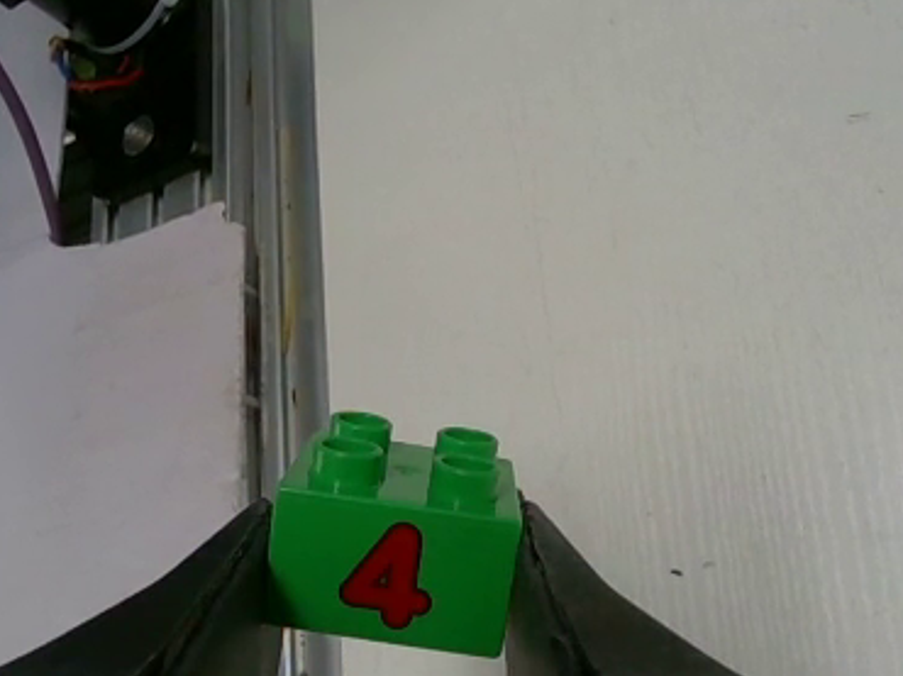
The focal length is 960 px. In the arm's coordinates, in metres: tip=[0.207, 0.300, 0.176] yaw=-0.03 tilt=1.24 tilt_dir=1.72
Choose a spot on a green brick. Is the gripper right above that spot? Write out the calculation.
Green brick: pixel (352, 499)
Spot straight below the gripper: (397, 523)
Offset right in the image ≈ 0.009 m (as if seen from straight overhead; perspective puts the point's pixel left of the landing spot)
Offset up in the image ≈ -0.003 m
Image right, in the arm's axes = (cos(yaw), sin(yaw)) = (cos(-0.03), sin(-0.03)) = (1.000, -0.030)
Image up, in the arm's axes = (-sin(yaw), cos(yaw)) = (0.030, 1.000)
Move = offset right × image right + offset up × image up = 0.009 × (1.000, -0.030) + (-0.003) × (0.030, 1.000) = (0.009, -0.003) m
Target = tip + move = (0.207, 0.300) + (0.009, -0.003) = (0.216, 0.297) m
Length of the move = √(0.009² + (-0.003)²) = 0.009 m
Lined up (within 0.02 m)? 0.009 < 0.02, so yes
